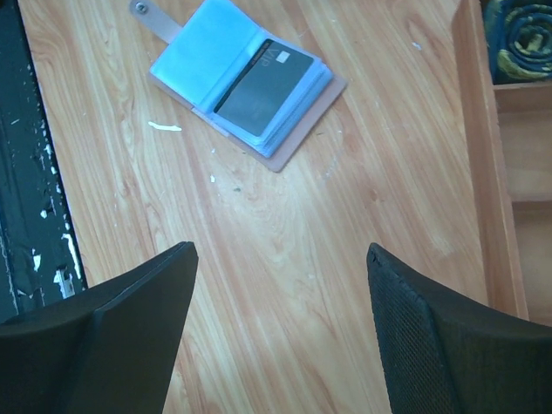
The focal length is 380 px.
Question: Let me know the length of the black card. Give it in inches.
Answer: 3.3 inches

